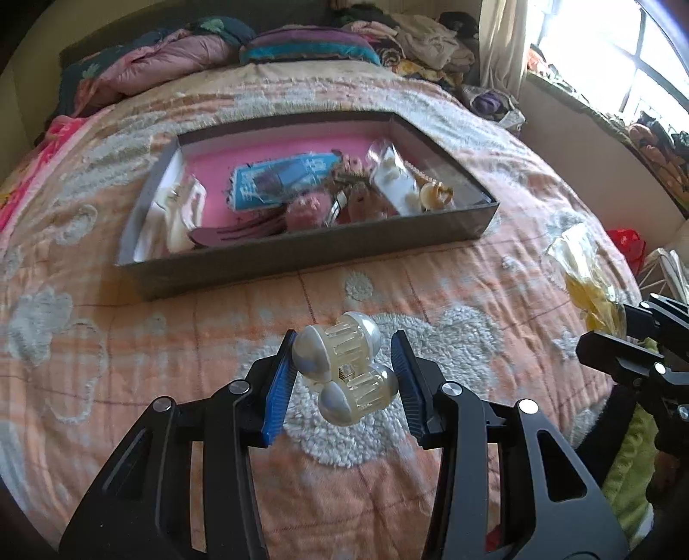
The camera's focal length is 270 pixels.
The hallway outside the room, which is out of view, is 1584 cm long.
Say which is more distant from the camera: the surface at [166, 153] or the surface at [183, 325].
The surface at [166, 153]
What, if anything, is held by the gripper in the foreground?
A clear and pearly white hair claw clip
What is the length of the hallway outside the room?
The hallway outside the room is 1584 cm long.
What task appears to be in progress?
Sorting small accessories
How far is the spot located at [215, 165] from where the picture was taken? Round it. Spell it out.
Twenty-six centimetres
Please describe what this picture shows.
A black gripper holds a small object above a bed with a peach and white patterned cover, on which rests a grey-edged box with a pink interior containing assorted small items.
